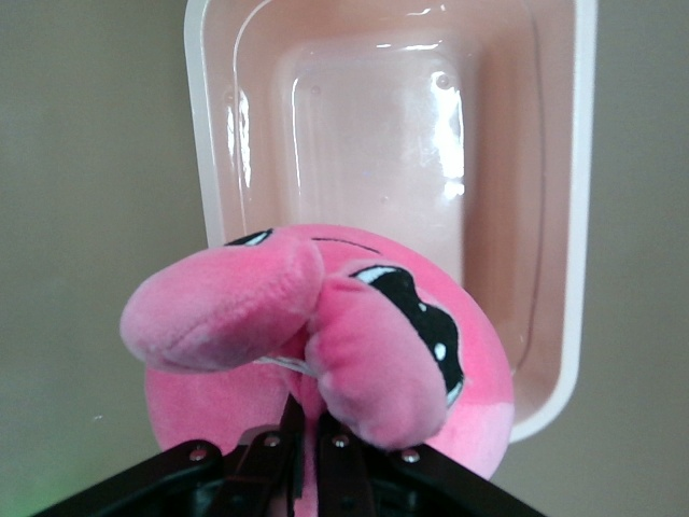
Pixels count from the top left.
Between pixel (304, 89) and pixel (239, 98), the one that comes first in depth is pixel (239, 98).
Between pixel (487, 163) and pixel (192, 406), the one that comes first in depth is pixel (192, 406).
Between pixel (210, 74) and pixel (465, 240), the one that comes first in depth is pixel (210, 74).
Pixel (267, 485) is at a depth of 9 cm.
